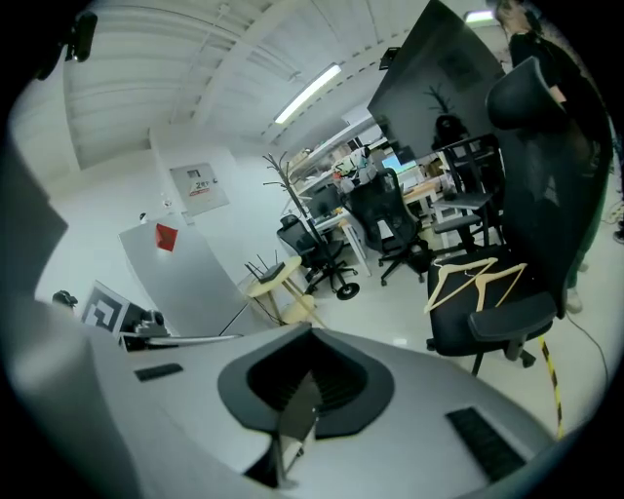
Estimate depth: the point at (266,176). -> About 2.430 metres.
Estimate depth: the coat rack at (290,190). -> About 1.405 metres.
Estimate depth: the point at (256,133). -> About 2.394 metres.
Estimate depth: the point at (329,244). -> About 2.164 metres.
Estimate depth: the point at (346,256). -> About 2.578 metres.
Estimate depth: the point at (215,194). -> About 1.408 metres.
